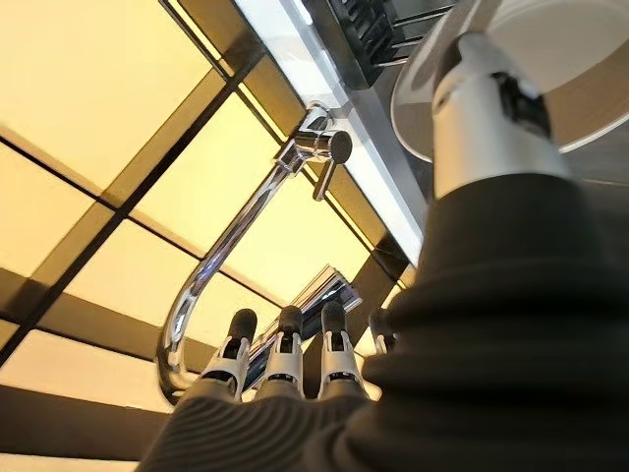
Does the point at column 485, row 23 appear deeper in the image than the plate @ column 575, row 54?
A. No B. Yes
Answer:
B
